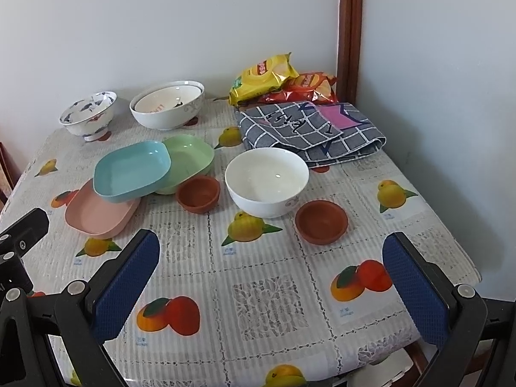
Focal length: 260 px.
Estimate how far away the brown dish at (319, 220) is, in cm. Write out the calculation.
True size: about 7.1 cm
Opposite edges: (295, 222), (347, 222)
Size in pixels = 347 - 295 = 52 px
Distance from the camera = focal length * true size / size in pixels = 260 * 7.1 / 52 = 35.5 cm
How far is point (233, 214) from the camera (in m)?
0.394
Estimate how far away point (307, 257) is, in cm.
32.8
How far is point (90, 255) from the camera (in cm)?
31.5
